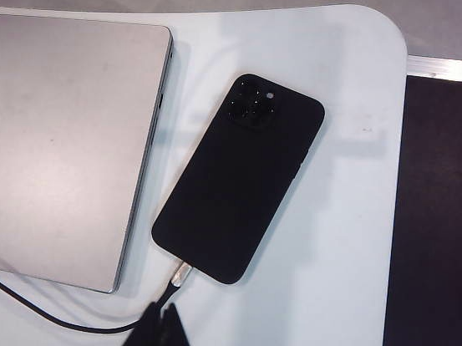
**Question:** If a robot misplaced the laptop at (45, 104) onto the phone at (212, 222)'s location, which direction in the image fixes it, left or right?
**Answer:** left

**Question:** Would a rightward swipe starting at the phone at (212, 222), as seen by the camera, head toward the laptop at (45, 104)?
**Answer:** no

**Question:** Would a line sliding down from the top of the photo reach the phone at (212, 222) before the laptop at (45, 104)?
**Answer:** no

